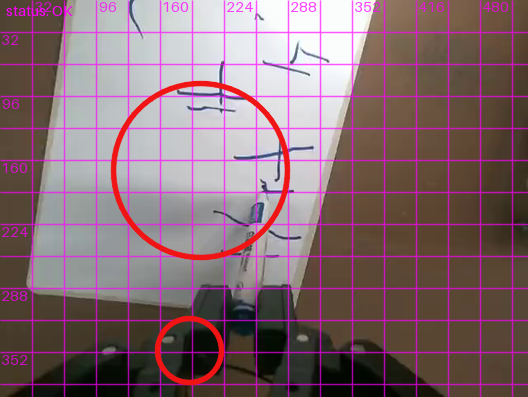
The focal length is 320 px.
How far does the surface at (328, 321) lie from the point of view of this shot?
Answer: 31.6 cm
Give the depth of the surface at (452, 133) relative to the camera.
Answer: 30.9 cm
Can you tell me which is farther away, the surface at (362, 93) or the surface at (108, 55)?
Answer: the surface at (362, 93)
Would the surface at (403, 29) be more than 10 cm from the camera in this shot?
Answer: yes
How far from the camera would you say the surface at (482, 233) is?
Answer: 34.2 cm
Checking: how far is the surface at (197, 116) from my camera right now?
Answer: 24.8 cm
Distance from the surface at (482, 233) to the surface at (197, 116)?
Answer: 31.8 cm
